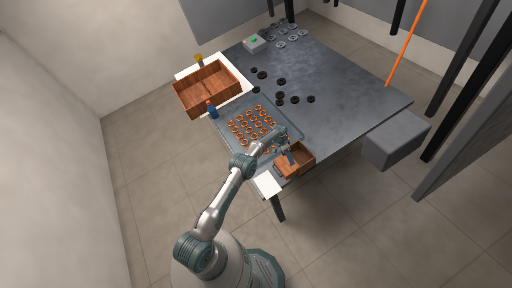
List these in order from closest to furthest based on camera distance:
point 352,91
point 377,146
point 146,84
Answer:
point 377,146 → point 352,91 → point 146,84

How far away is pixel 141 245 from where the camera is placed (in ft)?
7.803

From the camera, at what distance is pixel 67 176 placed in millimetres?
2205

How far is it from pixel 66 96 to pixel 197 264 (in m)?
3.270

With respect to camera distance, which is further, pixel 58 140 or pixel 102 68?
pixel 102 68

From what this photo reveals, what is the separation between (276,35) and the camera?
2571 millimetres

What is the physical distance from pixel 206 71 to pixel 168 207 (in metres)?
1.457

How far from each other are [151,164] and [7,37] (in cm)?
199.0

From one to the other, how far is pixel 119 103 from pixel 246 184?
2512 millimetres

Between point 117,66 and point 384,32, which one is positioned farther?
point 117,66

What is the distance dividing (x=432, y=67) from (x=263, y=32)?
1996 mm

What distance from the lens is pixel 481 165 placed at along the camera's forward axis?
6.992 feet

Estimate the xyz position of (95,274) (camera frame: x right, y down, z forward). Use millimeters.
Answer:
(-1227, 998, 1854)

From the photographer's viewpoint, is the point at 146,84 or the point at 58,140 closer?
the point at 58,140

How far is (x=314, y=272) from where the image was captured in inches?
76.24

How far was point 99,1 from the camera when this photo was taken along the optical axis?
9.137ft

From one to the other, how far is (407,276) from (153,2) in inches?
152.65

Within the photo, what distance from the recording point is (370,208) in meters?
2.123

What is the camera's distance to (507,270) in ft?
5.563

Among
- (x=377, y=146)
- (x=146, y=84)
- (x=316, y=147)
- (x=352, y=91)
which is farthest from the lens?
(x=146, y=84)

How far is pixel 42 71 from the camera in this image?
9.431 feet

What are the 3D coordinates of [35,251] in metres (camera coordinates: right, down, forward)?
(-1.370, 0.668, 1.506)

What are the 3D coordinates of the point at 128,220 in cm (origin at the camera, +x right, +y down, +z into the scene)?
(-135.2, 81.1, 257.0)
